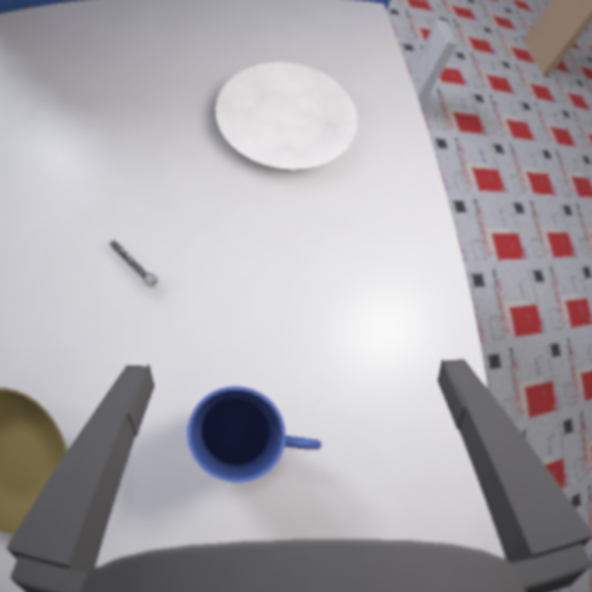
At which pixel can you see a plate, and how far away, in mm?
(286, 116), 523 mm

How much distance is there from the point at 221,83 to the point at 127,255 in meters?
0.273

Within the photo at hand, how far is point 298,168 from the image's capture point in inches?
19.92

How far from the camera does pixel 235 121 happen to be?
0.501 meters

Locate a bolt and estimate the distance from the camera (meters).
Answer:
[134,264], 0.430 meters

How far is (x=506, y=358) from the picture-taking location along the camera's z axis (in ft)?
4.419

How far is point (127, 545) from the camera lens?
1.173 feet

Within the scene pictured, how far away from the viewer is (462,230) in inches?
57.83

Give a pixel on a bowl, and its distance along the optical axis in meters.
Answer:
[2, 455], 0.357 meters

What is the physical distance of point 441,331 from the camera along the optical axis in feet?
1.545

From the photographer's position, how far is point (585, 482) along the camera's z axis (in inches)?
49.17

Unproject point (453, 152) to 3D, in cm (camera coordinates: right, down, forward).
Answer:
(62.7, -56.1, 157.5)

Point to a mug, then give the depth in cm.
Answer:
[240,434], 40.5 cm

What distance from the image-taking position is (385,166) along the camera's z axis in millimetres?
526

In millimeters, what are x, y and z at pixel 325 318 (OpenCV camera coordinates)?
(31, 24, 456)
